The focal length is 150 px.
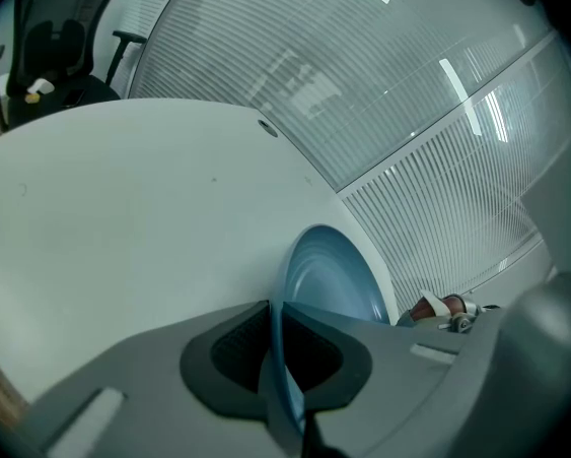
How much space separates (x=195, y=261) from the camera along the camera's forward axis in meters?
0.093

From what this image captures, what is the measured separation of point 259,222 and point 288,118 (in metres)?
0.440

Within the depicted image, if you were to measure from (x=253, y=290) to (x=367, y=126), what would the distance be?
54.0 cm

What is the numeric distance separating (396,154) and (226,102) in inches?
23.15

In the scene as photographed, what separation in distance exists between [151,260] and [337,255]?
0.196 meters

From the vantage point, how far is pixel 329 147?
46.0 centimetres

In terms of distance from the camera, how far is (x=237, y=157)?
18.9cm

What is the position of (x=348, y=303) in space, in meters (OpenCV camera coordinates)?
(0.088, 0.101, 0.193)

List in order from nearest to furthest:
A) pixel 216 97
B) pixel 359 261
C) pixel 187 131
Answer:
pixel 187 131
pixel 359 261
pixel 216 97

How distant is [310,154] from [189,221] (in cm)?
47.9

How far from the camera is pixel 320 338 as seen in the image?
6.3cm

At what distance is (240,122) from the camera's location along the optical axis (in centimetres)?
26.1

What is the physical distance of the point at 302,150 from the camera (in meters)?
0.480

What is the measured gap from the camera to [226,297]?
0.319 feet

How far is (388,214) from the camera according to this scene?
528mm

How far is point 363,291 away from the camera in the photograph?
209mm

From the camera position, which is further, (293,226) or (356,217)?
(356,217)

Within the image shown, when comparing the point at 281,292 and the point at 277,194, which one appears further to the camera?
the point at 277,194

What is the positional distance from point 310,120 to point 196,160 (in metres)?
0.429

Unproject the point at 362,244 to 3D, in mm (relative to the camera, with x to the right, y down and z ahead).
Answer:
(240, 47, 453)

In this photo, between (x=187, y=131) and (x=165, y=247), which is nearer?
(x=165, y=247)

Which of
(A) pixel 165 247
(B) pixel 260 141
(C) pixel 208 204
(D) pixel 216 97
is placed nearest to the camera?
(A) pixel 165 247

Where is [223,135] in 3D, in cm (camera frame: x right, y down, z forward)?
(-8.8, -13.7, 19.2)
